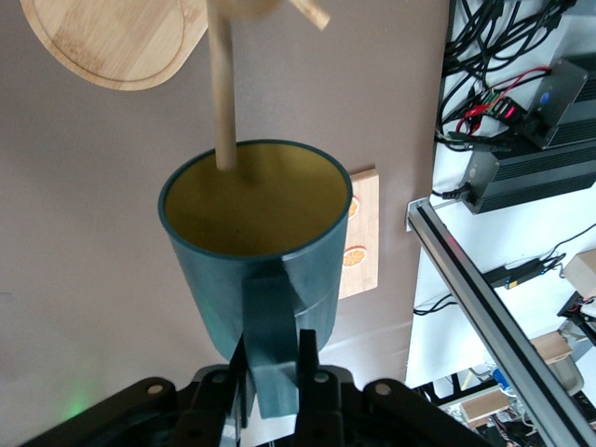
> Camera distance of the point at 362,118?
48.0 cm
> Camera distance of the point at 259,166?
18.4 cm
> Camera distance of the cup at 209,290?
13.9 cm
> Camera distance of the point at 320,153?
16.9 cm
